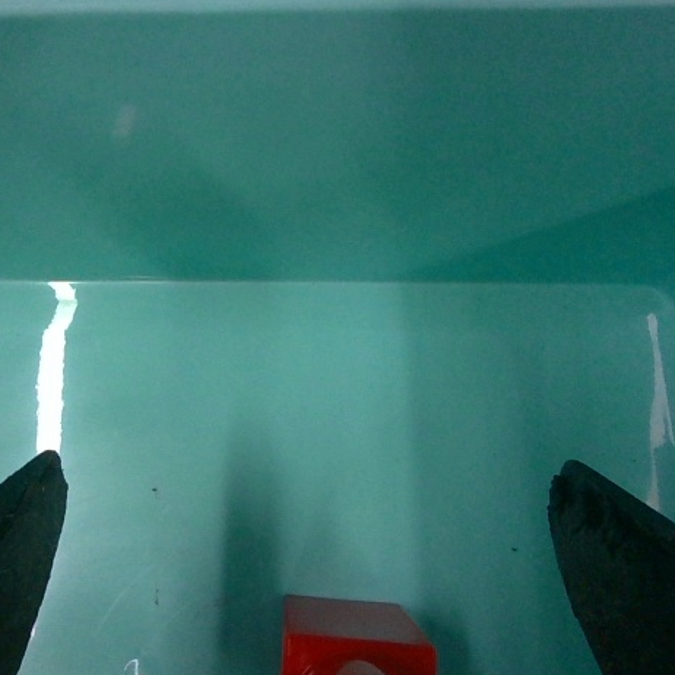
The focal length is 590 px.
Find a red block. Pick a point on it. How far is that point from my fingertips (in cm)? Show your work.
Where the fingertips would meet: pixel (305, 478), depth ≈ 10.1 cm
Red block: pixel (358, 639), depth ≈ 11.5 cm
Ahead = object depth - fingertip depth = 11.5 - 10.1 = 1.4 cm
Right of the fingertips ≈ 1.2 cm
Down from the fingertips ≈ 3.5 cm
Straight-line distance = √(ahead² + right² + down²) = √(1.4² + 1.2² + 3.5²) = 4.0 cm
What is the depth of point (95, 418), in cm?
16.5
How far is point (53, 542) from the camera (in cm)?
9.6
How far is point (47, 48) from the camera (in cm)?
8.2
